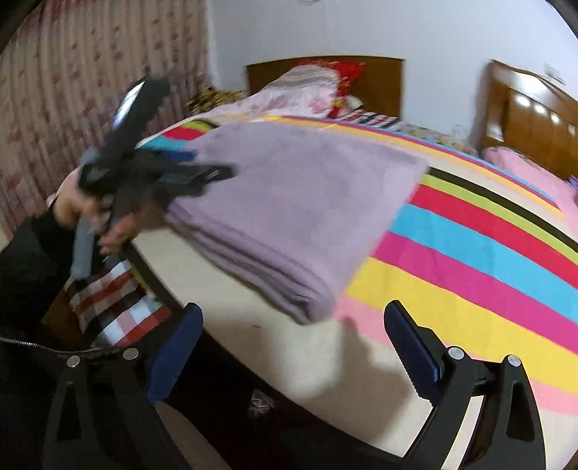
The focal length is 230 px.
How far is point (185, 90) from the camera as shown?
1.790m

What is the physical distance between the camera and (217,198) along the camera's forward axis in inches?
8.15

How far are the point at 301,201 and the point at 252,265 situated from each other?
0.223 ft

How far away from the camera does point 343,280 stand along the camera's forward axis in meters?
0.142

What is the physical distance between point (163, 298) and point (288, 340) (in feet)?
0.394

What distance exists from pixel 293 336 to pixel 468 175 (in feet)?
1.345

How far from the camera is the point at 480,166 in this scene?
362 millimetres

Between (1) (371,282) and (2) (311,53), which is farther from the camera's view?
(2) (311,53)

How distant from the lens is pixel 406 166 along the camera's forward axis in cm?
26.0

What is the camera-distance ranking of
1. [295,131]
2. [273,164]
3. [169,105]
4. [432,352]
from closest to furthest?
[432,352], [273,164], [295,131], [169,105]

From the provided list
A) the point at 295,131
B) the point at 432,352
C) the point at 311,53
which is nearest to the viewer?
the point at 432,352

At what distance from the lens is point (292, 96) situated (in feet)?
4.132

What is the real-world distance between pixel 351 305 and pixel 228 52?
2.637 metres

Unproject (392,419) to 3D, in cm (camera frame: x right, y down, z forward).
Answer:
(5.8, 10.5, 9.2)

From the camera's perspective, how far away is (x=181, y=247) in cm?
22.2

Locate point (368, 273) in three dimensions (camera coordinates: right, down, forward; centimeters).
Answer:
(6.4, 3.1, 18.1)

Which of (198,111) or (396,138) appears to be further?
(198,111)

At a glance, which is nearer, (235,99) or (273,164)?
(273,164)

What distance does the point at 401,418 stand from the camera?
9.1 cm

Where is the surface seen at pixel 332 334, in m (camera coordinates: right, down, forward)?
(0.029, 0.066, 0.143)

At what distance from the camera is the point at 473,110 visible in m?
1.021

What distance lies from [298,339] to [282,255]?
0.186 feet

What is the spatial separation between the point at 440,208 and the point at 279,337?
0.791 ft
